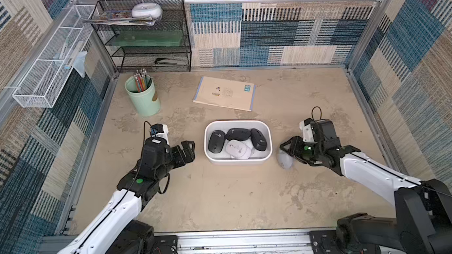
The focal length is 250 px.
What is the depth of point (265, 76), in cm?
120.0
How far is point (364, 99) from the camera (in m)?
1.16
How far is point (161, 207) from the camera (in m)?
0.83
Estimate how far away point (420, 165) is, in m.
0.84
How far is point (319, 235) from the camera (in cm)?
76.3
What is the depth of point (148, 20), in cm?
81.6
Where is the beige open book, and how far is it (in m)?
(211, 91), 1.129 m
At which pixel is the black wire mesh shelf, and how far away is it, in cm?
(162, 46), 95.0 cm
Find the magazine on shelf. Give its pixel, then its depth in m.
(120, 17), 0.934 m
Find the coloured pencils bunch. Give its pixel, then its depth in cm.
(142, 81), 97.5 cm
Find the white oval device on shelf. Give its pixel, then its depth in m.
(154, 10), 0.894 m
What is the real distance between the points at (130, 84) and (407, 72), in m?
1.04
